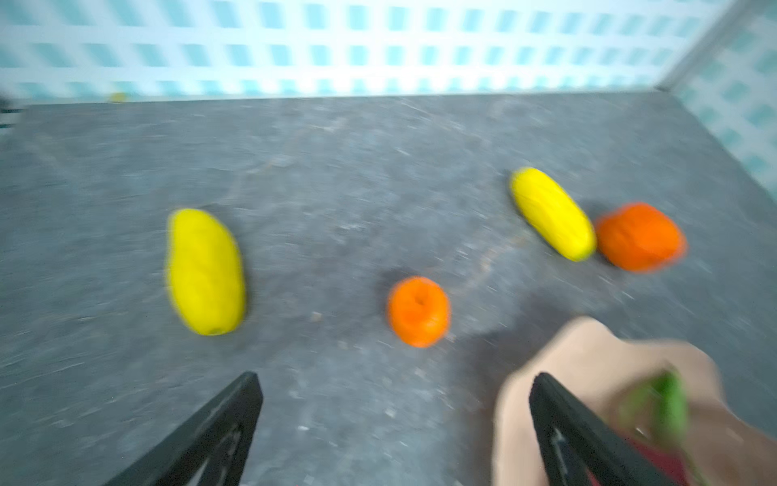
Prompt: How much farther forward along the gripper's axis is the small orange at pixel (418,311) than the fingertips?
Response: 135 mm

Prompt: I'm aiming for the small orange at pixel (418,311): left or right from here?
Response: Right

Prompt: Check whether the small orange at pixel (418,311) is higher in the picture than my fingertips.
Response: Yes

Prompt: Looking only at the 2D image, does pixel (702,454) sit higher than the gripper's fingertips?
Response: No

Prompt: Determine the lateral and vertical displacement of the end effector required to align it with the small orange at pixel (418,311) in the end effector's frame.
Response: Right: 27 mm, then down: 84 mm

